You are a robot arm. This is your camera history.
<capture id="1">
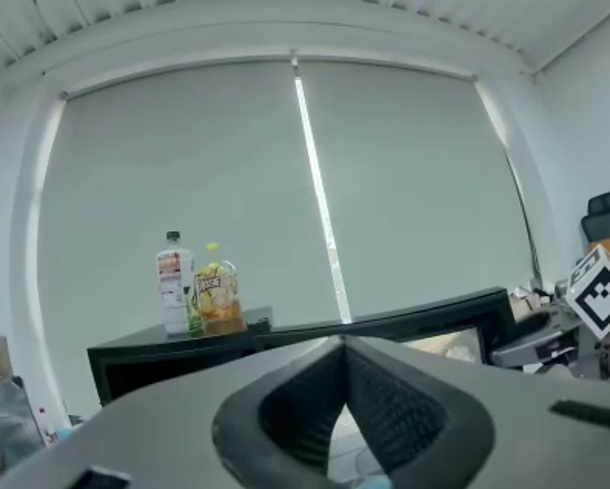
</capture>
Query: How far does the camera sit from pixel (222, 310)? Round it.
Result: 0.6 meters
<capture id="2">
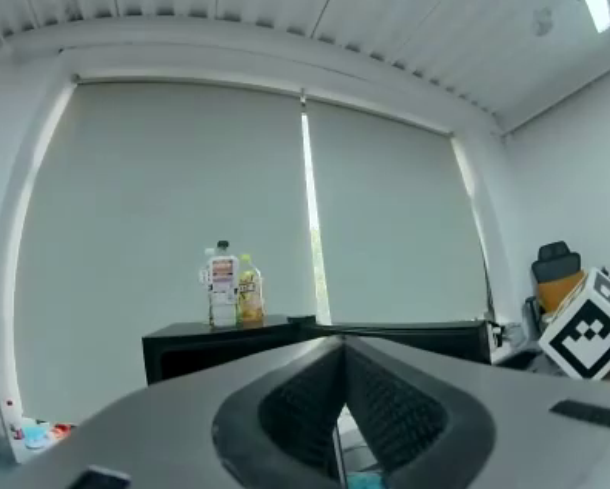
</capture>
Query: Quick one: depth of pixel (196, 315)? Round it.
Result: 1.1 meters
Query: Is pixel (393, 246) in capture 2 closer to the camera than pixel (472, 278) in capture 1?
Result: no
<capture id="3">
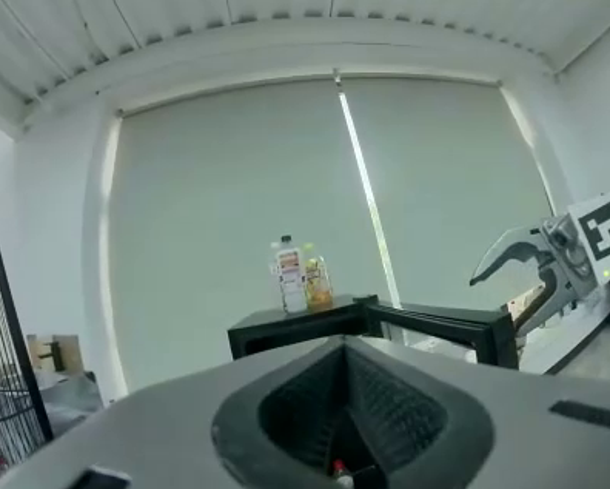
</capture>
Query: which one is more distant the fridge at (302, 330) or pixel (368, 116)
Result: pixel (368, 116)
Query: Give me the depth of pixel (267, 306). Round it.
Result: 1.3 meters
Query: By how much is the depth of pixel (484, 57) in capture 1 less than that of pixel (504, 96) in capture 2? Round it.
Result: 0.4 meters
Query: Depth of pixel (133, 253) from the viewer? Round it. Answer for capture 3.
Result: 1.4 meters
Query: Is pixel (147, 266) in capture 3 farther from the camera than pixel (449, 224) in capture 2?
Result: no
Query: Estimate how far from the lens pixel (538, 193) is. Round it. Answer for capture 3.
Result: 1.4 meters
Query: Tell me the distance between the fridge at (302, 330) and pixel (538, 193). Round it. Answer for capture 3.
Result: 2.3 meters
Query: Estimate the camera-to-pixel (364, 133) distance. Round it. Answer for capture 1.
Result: 1.3 meters
